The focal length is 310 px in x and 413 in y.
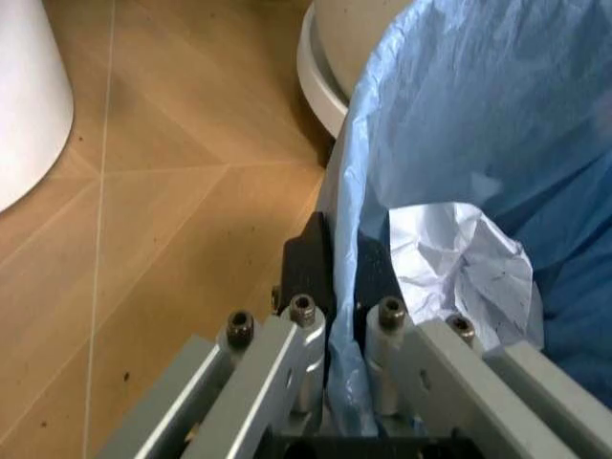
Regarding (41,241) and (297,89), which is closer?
(41,241)

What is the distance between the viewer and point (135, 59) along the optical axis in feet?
1.940

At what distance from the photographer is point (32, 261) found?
1.341 ft

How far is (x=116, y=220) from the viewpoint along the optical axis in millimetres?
459

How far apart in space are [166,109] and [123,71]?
106 mm

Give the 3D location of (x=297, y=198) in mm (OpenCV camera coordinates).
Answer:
(-12, -45, 555)

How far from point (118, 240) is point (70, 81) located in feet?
0.869

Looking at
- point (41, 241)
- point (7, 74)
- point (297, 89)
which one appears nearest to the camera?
point (7, 74)

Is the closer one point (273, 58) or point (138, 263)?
point (138, 263)

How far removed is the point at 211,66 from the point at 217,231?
0.298 meters

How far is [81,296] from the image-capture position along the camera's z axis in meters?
0.407

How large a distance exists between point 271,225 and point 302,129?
0.187 m

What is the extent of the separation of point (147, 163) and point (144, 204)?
0.061 m

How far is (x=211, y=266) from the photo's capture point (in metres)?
0.468

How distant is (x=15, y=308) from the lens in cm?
38.4

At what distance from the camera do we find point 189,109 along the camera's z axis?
575mm

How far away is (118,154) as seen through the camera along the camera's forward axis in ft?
1.650

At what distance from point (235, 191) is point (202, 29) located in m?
0.332

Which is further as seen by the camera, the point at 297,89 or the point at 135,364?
the point at 297,89

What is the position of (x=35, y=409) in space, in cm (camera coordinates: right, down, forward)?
(-31.2, 15.5, 35.2)

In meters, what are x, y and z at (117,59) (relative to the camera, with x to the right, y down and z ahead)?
(-0.358, -0.246, 0.580)

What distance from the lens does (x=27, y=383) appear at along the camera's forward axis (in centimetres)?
35.9

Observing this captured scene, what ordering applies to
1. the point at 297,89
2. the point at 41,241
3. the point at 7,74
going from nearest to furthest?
1. the point at 7,74
2. the point at 41,241
3. the point at 297,89
